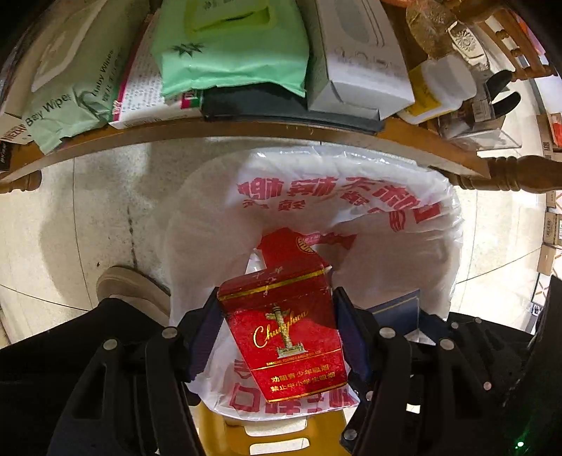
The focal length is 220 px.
The camera sees the point at (124, 158) at a depth of twenty-nine centimetres.
Going straight from the point at (235, 328) to the point at (326, 222) covers twenty centimetres.
The camera is separated from the point at (111, 214) by thirty centimetres.
Along the camera's viewing axis, the point at (235, 328) is ten centimetres out.
Judging by eye, the point at (203, 74) is ten centimetres from the camera.
